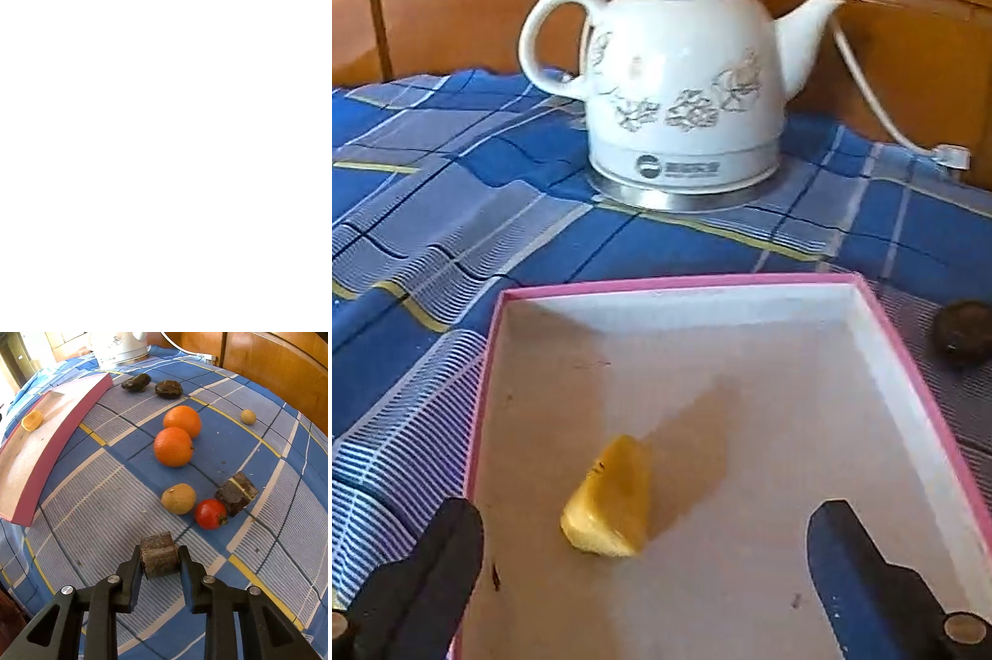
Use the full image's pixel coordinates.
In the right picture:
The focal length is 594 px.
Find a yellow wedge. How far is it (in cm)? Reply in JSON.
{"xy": [610, 498], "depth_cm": 19.3}
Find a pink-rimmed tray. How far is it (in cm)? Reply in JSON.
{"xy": [898, 354], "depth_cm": 25.1}
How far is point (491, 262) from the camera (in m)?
0.354
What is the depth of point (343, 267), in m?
0.350
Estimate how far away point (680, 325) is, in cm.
30.3
